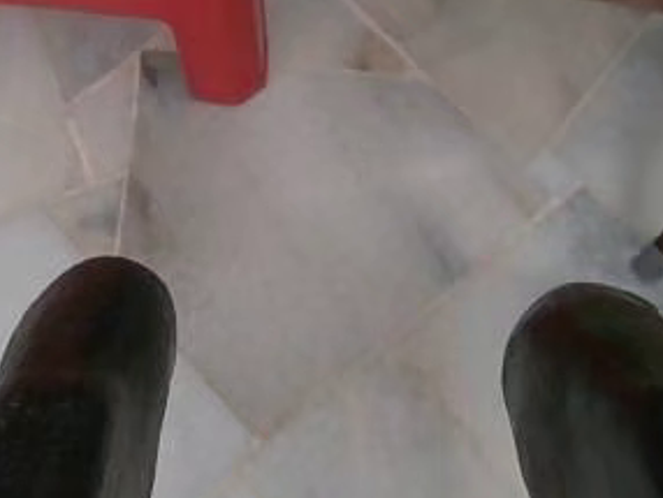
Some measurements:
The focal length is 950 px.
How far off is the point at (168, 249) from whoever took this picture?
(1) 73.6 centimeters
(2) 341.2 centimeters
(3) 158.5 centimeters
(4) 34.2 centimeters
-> 1
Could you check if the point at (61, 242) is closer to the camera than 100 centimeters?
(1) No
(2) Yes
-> 2
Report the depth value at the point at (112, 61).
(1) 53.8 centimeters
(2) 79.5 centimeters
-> 2
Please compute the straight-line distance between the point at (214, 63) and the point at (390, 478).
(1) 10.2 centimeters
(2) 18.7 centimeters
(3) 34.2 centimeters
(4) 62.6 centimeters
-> 3
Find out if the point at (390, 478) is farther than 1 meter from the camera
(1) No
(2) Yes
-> 1
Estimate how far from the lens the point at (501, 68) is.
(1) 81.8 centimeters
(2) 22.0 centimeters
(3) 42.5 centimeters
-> 1
